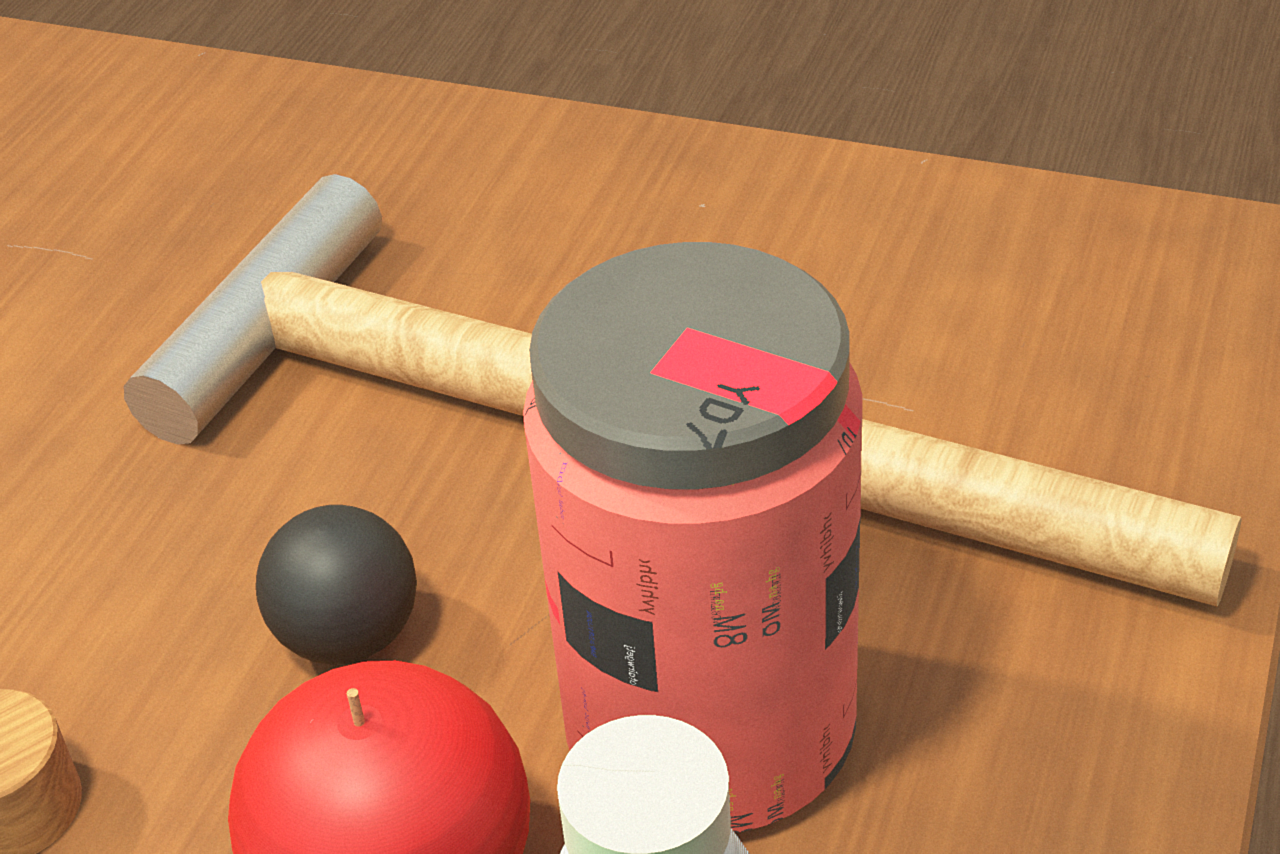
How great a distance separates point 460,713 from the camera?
0.454 metres

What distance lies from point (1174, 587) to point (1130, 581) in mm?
13

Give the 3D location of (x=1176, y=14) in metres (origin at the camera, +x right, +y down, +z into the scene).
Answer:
(0.618, -0.475, 2.302)

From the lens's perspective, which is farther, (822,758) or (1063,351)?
(1063,351)

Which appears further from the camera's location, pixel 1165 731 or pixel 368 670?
pixel 1165 731

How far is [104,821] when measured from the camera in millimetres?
510

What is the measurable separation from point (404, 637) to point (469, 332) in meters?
0.104

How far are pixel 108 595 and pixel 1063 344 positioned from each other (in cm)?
29.8

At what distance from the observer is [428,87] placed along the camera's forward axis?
75.5 cm

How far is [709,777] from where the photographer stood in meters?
0.350

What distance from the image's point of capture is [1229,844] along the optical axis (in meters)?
0.485

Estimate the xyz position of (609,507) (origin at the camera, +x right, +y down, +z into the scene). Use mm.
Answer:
(-6, 17, 420)

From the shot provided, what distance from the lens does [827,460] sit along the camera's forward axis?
1.394 ft

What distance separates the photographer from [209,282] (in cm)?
67.4

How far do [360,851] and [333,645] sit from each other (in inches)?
3.82

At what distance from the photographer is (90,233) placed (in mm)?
699

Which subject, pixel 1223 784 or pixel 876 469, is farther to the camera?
pixel 876 469
